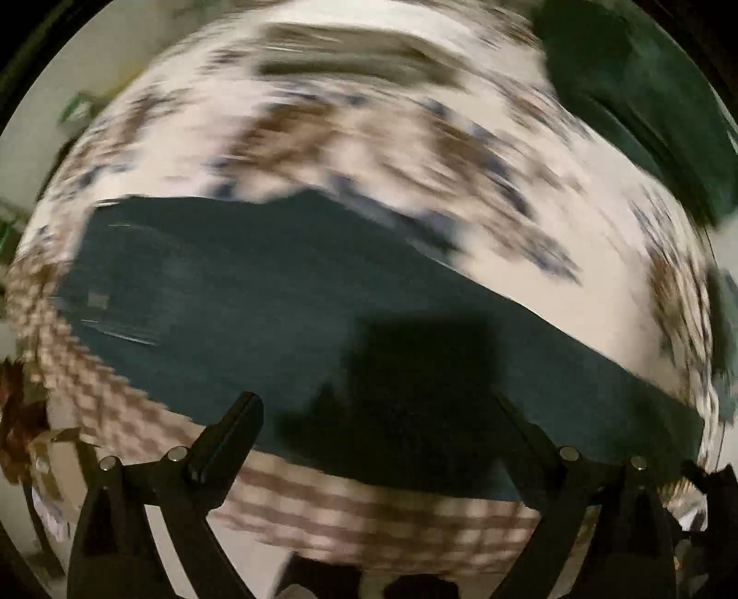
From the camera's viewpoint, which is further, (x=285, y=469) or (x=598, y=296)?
(x=598, y=296)

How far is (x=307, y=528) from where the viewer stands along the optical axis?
0.164m

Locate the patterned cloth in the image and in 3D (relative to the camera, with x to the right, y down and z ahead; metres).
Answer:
(369, 138), at (-0.001, -0.185, 0.262)

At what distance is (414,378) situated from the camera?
0.644ft

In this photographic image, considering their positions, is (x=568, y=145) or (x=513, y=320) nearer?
(x=513, y=320)

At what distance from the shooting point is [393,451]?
0.182 metres

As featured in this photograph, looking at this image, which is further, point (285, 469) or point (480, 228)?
point (480, 228)

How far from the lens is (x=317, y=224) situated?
22.1 centimetres

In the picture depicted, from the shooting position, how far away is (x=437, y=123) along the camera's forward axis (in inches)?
10.98

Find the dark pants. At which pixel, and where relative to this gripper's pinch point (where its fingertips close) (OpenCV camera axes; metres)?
[286, 314], offset (-0.061, -0.033, 0.070)

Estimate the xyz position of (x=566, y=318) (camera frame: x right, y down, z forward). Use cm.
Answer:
(18.1, 0.6, 21.8)

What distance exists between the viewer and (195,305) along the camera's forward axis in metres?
0.196

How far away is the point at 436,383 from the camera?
196 millimetres

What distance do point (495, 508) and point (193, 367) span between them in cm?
26.4

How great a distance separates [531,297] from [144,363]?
337mm

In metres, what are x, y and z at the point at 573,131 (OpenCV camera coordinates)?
(0.343, -0.306, 0.310)

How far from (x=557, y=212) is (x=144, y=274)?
0.433m

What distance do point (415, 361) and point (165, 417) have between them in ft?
0.668

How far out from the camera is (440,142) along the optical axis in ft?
0.884
